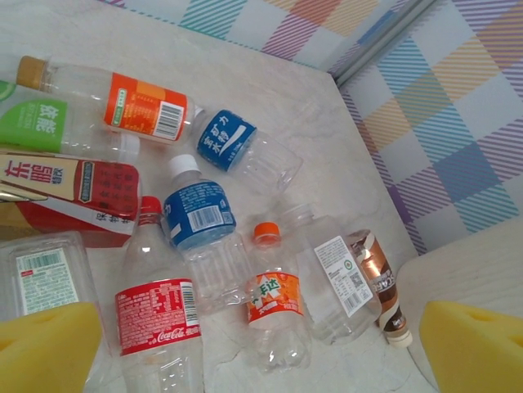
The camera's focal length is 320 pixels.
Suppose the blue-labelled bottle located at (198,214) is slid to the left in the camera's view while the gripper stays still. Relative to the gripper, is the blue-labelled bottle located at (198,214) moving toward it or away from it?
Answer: away from it
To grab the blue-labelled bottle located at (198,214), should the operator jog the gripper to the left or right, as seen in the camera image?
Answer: left
